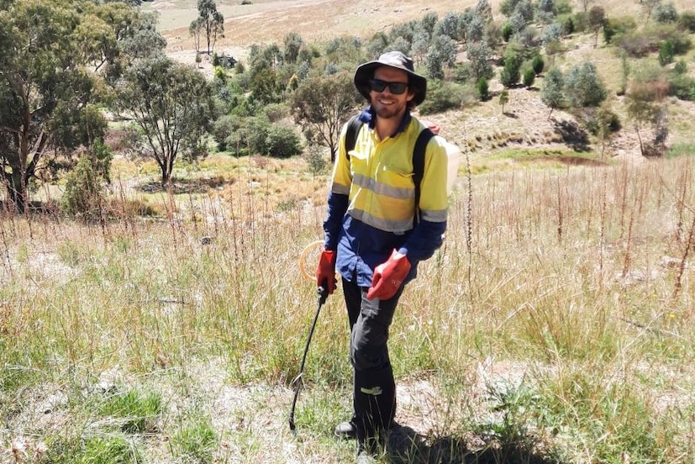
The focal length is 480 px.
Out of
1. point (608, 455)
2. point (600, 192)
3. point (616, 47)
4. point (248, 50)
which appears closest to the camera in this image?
point (608, 455)

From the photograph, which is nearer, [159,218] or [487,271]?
[487,271]

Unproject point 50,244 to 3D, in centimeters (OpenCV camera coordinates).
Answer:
(-333, 14, 535)

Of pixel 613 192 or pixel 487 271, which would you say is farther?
pixel 613 192

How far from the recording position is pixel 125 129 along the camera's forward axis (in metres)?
26.1

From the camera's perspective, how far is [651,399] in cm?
224

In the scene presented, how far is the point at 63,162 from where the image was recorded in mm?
18269

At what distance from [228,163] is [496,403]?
97.3 ft

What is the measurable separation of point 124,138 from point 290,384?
85.2ft

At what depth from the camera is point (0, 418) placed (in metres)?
2.18

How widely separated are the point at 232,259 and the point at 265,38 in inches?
3224

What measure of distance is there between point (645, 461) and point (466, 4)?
8646 centimetres

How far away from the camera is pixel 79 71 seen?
17580 millimetres

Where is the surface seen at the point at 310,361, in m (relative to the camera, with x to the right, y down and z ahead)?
(-0.21, 0.75, 2.75)

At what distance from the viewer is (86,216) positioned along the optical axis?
702cm

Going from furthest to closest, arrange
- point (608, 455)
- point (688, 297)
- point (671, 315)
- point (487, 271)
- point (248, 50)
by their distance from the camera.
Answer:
point (248, 50), point (487, 271), point (688, 297), point (671, 315), point (608, 455)

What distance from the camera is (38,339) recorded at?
8.96 ft

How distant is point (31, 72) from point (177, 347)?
1763cm

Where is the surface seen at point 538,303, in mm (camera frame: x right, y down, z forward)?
(1221, 454, 3049)

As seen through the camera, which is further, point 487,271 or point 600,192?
point 600,192

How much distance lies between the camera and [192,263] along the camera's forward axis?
14.4 feet

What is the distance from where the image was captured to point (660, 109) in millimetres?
34564

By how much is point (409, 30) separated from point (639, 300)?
63.7m
